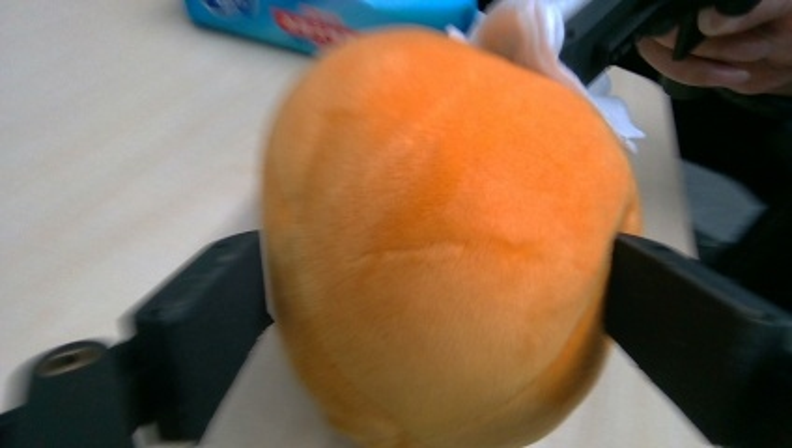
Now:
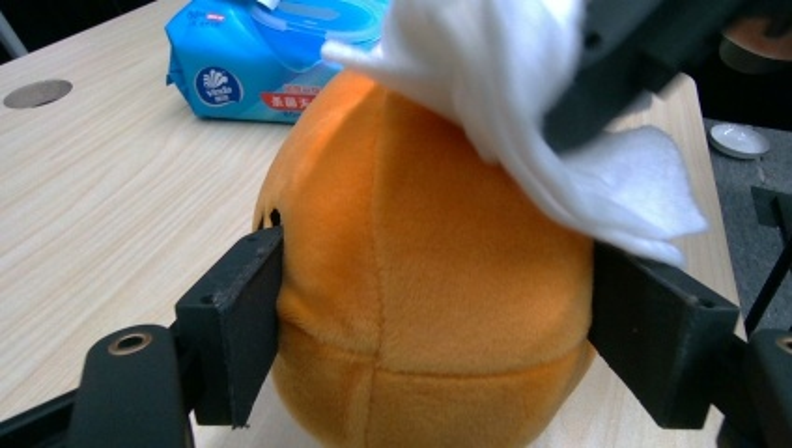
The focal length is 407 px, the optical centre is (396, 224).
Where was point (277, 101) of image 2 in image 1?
[291, 23]
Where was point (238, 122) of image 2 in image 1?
[238, 38]
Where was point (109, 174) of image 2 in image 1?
[86, 63]
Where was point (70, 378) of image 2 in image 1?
[52, 270]
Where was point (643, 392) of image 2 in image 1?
on the gripper
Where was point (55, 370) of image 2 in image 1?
[32, 260]
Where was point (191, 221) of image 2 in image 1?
[190, 129]
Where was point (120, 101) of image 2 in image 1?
out of view
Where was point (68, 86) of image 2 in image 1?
out of view
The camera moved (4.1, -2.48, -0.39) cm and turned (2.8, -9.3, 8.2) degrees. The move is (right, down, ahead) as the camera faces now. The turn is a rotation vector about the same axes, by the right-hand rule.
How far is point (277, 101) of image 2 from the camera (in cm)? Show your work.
Same point in image 1: (291, 23)
Lens distortion: small
Without the rotation = (291, 23) rotated by (-2.8, 9.3, -8.2) degrees = (336, 65)
Disparity in x = 336 − 277 = 59 px
Pixels from centre = 336 − 396 = -60 px
Depth = (focal length × move right − pixels from centre × move ahead) / disparity = (407 × 4.1 − (-60) × (-0.39)) / 59 = (1668.7 − 23.4) / 59 = 1645.3 / 59 = 27.9 cm
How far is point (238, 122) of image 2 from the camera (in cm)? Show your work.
Same point in image 1: (238, 38)
Lens distortion: small
Without the rotation = (238, 38) rotated by (-2.8, 9.3, -8.2) degrees = (291, 88)
Disparity in x = 291 − 238 = 53 px
Pixels from centre = 291 − 396 = -105 px
Depth = (focal length × move right − pixels from centre × move ahead) / disparity = (407 × 4.1 − (-105) × (-0.39)) / 53 = (1668.7 − 40.95) / 53 = 1627.75 / 53 = 30.7 cm
